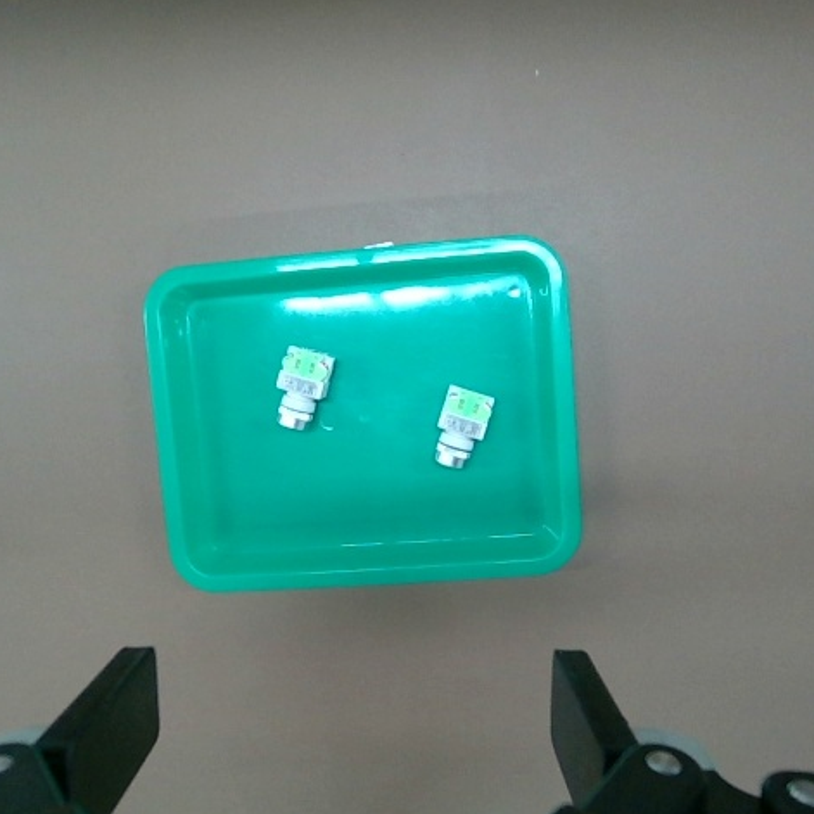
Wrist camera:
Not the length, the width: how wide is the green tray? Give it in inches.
13 in or so.

